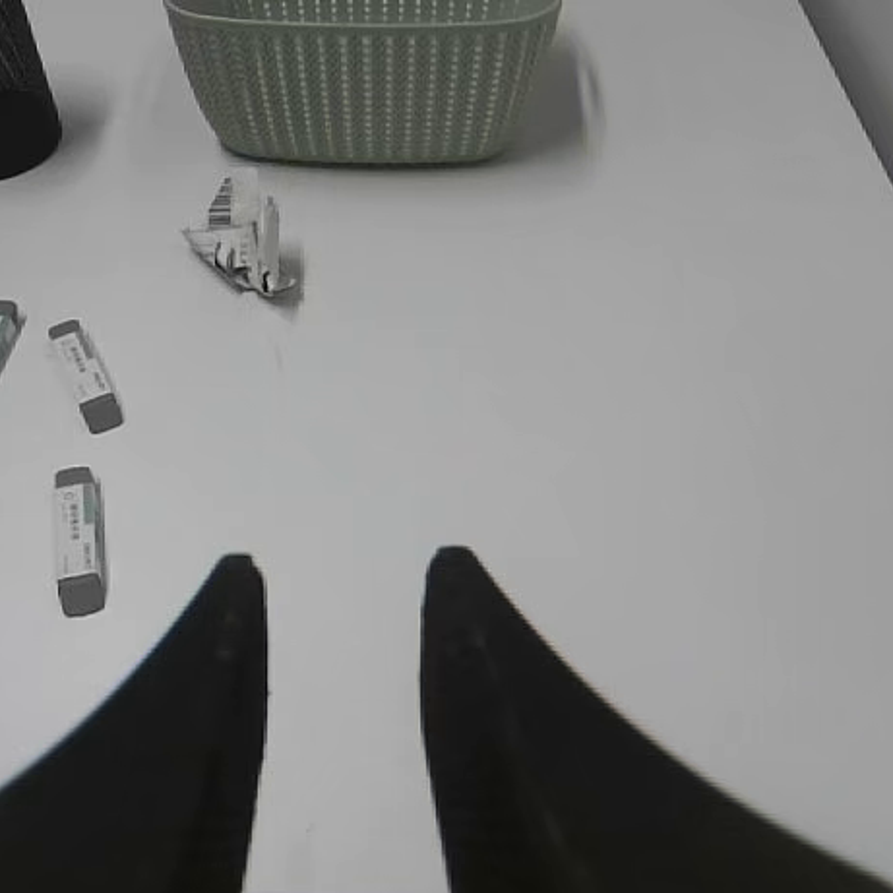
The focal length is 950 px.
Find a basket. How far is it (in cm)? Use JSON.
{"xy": [363, 82], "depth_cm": 45.8}
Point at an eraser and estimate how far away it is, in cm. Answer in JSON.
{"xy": [88, 376], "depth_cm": 41.5}
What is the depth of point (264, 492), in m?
0.39
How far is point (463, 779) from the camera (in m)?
0.09
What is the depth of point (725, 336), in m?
0.43
